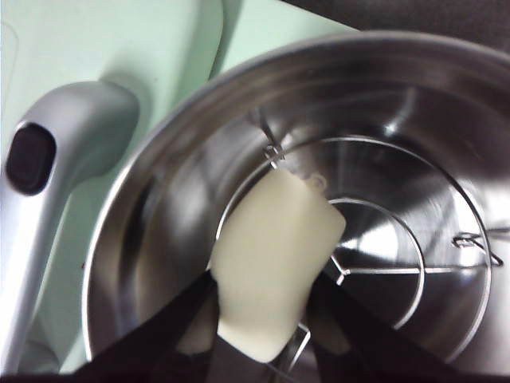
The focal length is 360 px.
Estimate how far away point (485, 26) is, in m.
0.197
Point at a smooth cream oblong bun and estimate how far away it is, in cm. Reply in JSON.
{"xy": [280, 235], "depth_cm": 10.4}
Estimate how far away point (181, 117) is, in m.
0.093
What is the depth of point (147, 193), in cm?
11.3
